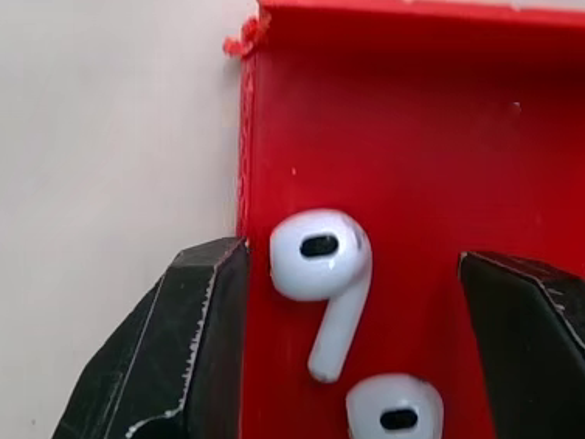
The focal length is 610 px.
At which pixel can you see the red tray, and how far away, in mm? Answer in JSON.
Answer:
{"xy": [446, 87], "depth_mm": 106}

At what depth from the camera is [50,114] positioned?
0.357 feet

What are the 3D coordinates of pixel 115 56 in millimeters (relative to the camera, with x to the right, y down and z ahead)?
(-31, -28, 107)

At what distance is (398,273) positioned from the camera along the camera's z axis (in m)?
0.11

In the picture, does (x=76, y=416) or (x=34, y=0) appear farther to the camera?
(x=34, y=0)

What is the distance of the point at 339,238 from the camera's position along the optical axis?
99 millimetres

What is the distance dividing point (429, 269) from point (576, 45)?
0.04 meters

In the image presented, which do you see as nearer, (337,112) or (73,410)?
(73,410)

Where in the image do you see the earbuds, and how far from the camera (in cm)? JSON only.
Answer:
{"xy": [325, 264], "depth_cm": 9.9}

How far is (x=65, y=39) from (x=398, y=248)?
0.225 feet

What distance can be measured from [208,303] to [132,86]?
5.2cm

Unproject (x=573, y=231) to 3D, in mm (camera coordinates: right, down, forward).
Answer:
(52, 2, 110)

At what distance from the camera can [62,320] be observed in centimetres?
11.4

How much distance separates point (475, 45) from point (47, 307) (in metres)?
0.09

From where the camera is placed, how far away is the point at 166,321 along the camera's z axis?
7.0cm

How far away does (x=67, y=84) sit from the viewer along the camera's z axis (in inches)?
4.25

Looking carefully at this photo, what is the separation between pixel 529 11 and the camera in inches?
3.09

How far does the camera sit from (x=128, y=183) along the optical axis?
11.0 cm
